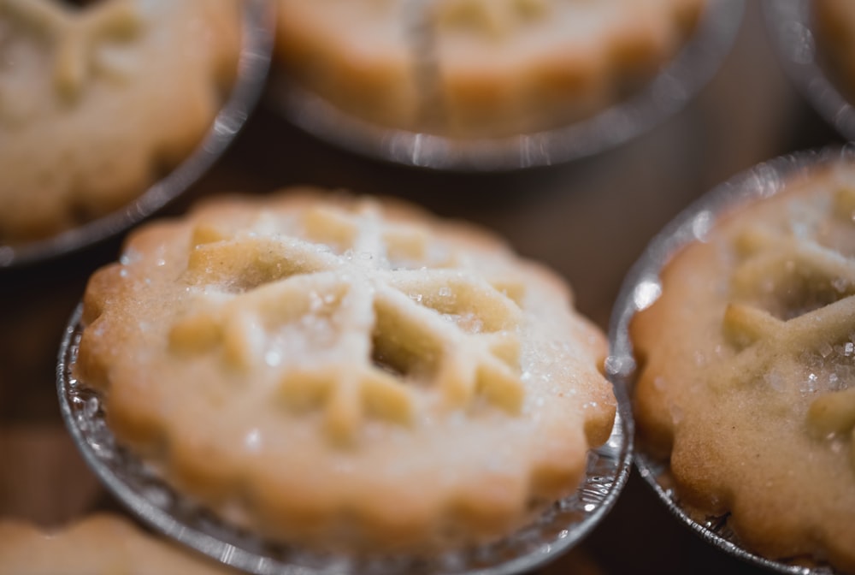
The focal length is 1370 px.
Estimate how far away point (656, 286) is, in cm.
19.4
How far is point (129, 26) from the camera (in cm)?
20.3
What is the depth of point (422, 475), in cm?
15.2
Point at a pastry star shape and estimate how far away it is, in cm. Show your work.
Position in the image: (351, 318)
Edge pixels: (187, 280), (518, 354)
Size in the image = sqrt((518 - 187)**2 + (354 - 280)**2) = 339 px
True size ~ 4.0 cm
Distance = focal length * true size / size in the image = 1370 * 4.0 / 339 = 16.2 cm
